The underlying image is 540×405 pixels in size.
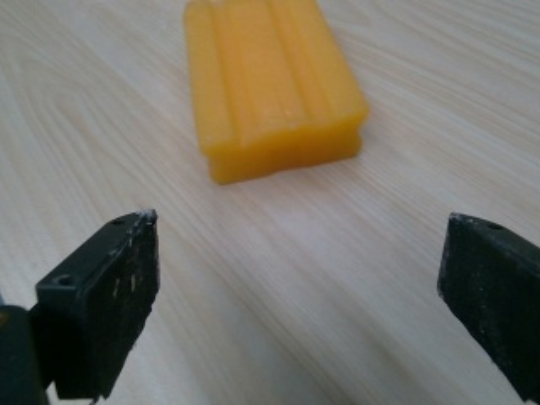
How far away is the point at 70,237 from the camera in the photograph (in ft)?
0.536

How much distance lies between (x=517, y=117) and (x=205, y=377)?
18.5 cm

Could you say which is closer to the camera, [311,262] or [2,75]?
[311,262]

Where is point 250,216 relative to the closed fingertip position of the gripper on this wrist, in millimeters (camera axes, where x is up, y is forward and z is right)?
(0, 49, -15)

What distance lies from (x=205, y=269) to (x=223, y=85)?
8.1cm

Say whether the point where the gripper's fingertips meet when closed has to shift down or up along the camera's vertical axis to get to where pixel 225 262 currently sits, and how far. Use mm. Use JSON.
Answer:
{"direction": "down", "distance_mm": 18}

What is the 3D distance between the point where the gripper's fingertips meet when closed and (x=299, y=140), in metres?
0.051

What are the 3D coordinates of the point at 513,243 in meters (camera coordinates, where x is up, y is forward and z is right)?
(-0.008, 0.076, 0.050)

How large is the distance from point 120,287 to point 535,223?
0.524 feet

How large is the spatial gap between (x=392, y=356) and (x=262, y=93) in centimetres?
11.5

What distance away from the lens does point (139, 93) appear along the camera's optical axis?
209mm

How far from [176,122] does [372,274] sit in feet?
0.411

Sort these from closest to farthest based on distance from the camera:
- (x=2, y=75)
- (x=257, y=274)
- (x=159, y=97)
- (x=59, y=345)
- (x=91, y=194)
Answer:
(x=59, y=345) → (x=257, y=274) → (x=91, y=194) → (x=159, y=97) → (x=2, y=75)

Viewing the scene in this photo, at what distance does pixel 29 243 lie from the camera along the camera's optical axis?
0.163 metres

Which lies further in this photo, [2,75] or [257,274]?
[2,75]

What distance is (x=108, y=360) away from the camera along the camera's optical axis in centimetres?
6.9

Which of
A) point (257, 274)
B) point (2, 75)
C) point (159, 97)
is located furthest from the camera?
point (2, 75)

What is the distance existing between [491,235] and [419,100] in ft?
0.428

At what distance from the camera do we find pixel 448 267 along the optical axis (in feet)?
0.301

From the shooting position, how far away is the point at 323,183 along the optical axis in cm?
16.8

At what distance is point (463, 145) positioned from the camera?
17.4cm

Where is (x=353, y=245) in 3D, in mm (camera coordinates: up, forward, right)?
(-18, 151, 34)

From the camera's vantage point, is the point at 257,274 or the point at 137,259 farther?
the point at 257,274

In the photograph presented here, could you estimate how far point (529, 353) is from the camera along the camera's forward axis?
68mm

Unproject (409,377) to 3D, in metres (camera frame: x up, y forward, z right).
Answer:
(-0.059, 0.124, 0.047)

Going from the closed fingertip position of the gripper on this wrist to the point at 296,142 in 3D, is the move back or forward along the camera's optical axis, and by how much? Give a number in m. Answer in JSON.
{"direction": "forward", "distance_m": 0.040}

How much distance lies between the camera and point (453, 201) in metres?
0.159
